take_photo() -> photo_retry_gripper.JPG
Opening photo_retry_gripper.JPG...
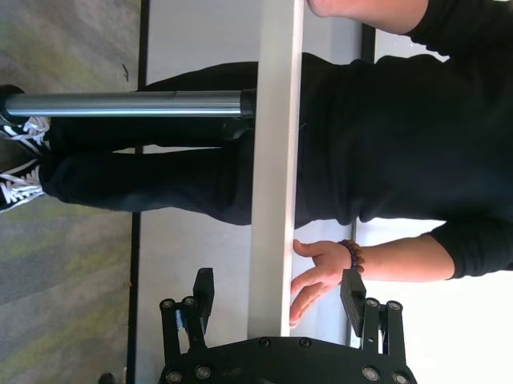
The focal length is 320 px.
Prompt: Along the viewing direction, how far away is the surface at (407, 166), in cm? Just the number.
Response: 55.7

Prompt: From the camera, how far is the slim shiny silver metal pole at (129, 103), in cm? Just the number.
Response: 35.2

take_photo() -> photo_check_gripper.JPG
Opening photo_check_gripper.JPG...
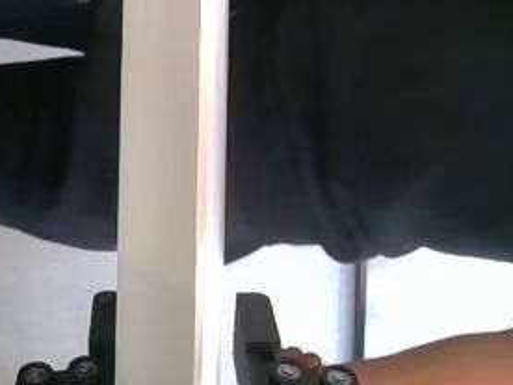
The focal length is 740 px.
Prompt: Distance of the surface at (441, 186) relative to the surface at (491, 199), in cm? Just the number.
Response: 3.5

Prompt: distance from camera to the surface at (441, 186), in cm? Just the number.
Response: 57.7

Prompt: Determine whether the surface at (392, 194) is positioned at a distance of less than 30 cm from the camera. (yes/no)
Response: no

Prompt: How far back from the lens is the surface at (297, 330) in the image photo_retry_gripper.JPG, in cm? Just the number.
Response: 133.9

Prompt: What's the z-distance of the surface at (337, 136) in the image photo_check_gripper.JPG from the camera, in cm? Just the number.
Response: 59.4

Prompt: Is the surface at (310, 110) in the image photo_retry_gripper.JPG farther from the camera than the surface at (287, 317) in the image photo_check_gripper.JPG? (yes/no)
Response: no

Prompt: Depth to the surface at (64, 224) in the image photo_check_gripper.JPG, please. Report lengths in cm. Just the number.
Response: 67.4

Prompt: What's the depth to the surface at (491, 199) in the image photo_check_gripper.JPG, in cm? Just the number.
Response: 57.3

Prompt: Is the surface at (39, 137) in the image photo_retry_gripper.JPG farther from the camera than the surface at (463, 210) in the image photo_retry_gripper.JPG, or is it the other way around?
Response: surface at (39, 137) in the image photo_retry_gripper.JPG

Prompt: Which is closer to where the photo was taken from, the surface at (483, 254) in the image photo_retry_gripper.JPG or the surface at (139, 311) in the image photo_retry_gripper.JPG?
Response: surface at (483, 254) in the image photo_retry_gripper.JPG

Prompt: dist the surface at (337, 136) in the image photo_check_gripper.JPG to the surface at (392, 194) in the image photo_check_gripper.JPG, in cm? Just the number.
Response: 6.1

